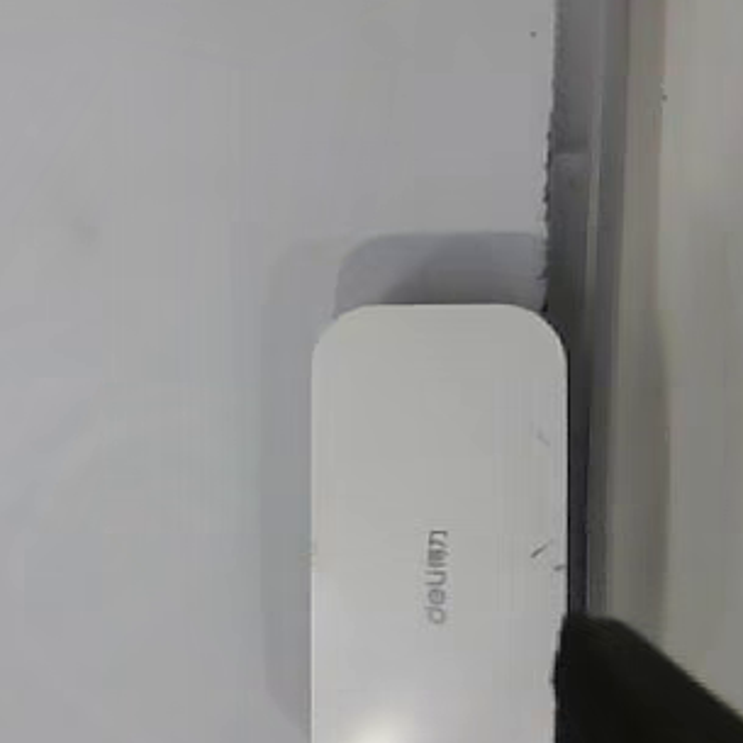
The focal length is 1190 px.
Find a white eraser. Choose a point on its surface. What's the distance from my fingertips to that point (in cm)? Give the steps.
Where the fingertips would meet: at (252, 700), depth ~ 12.1 cm
White eraser: at (439, 403), depth ~ 28.7 cm
Ahead = object depth - fingertip depth = 28.7 - 12.1 = 16.6 cm
Right of the fingertips ~ 4.3 cm
Down from the fingertips ~ -3.7 cm
Straight-line distance = sqrt(ahead**2 + right**2 + down**2) = sqrt(16.6**2 + 4.3**2 + (-3.7)**2) = 17.5 cm
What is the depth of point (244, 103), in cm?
31.5
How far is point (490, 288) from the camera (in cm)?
31.0
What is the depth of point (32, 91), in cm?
32.2
